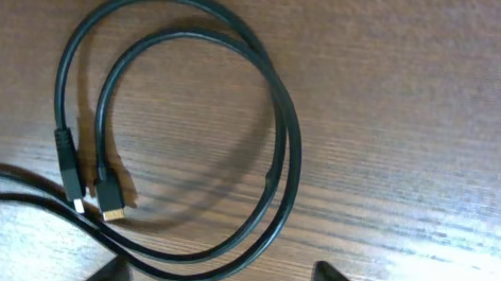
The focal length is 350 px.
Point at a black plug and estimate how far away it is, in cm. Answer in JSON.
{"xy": [69, 165], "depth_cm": 20.7}
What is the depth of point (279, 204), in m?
0.194
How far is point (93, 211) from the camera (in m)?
0.228
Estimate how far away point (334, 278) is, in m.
0.080
